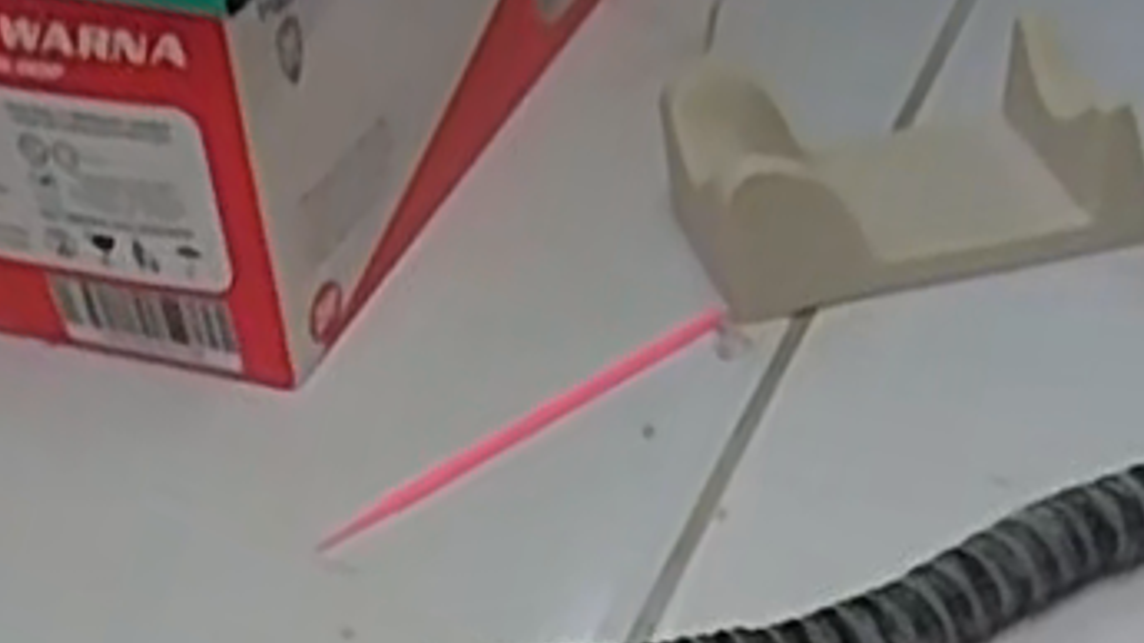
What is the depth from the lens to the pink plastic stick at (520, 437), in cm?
38.6
